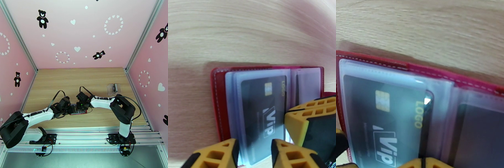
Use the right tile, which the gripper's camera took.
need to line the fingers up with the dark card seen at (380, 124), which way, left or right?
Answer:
left
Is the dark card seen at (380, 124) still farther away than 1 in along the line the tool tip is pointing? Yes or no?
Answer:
no
